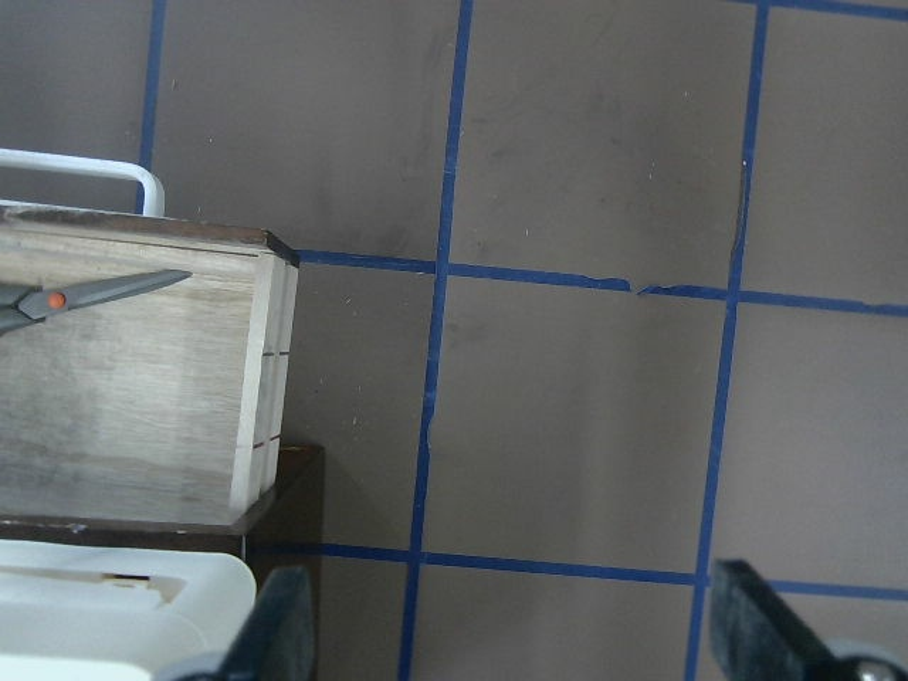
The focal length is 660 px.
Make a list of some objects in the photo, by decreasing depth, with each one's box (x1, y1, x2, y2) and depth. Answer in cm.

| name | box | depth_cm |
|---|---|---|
| wooden drawer cabinet | [0, 207, 298, 525] | 41.1 |
| scissors | [0, 270, 192, 335] | 40.4 |
| white plastic object | [0, 148, 165, 217] | 38.1 |
| white plastic object | [0, 541, 255, 681] | 26.6 |

